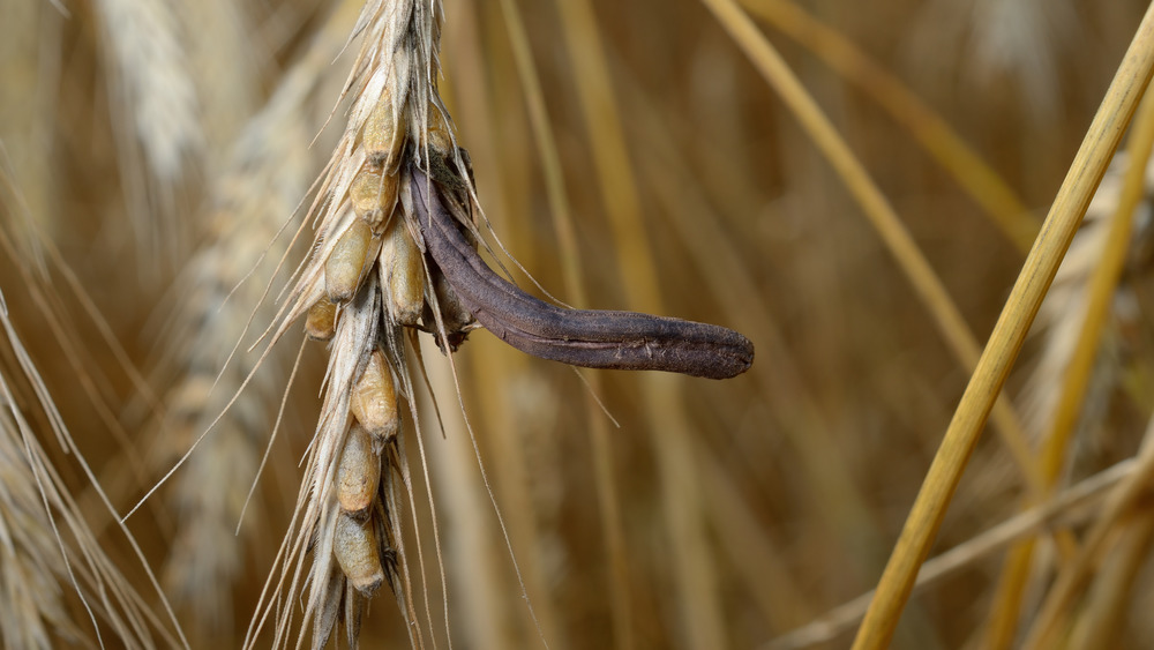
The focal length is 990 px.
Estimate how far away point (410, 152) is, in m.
0.072
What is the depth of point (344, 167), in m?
0.073
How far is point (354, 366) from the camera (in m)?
0.072
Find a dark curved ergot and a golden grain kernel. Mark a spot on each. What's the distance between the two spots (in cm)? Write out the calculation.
Dark curved ergot: pixel (570, 325), depth ≈ 6.5 cm
Golden grain kernel: pixel (403, 273), depth ≈ 7.0 cm
Offset in the image plane ≈ 1.2 cm
Depth offset = 7.0 − 6.5 = 0.5 cm
Distance = √(offset in the image plane² + depth offset²) = √(1.2² + 0.5²) = 1.3 cm
